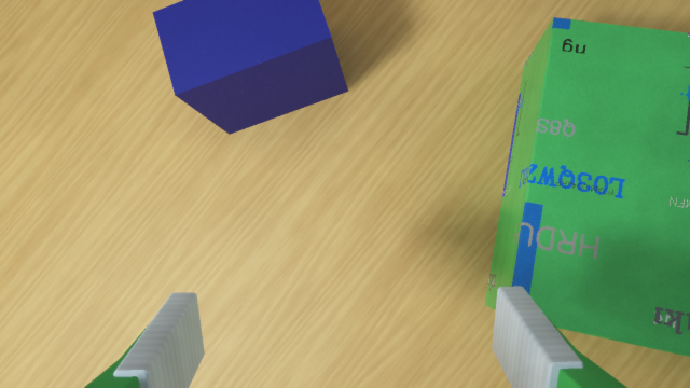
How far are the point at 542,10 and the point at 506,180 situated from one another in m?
0.105

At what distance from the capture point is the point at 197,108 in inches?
8.78

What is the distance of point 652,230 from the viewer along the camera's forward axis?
0.602ft

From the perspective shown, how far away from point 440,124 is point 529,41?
7.1 cm

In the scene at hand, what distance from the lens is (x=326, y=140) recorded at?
0.260m

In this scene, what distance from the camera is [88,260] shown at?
26.8cm

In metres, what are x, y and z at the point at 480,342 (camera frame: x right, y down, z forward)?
(0.072, 0.079, 0.234)

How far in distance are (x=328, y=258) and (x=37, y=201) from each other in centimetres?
19.1

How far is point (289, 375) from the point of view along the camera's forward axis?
9.59 inches

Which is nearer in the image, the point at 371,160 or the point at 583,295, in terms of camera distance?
the point at 583,295

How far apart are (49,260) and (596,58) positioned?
322 mm

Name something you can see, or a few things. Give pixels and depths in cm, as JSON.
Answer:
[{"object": "box", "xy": [602, 184], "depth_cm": 18.9}, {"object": "block", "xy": [249, 58], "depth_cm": 20.2}]

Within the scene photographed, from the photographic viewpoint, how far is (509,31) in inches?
10.08

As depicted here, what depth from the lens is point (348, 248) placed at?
250 mm

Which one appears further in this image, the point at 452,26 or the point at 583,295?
the point at 452,26

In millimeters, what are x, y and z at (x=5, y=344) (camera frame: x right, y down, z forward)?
(-207, 92, 267)

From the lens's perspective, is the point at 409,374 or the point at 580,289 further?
the point at 409,374

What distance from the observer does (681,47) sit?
193mm
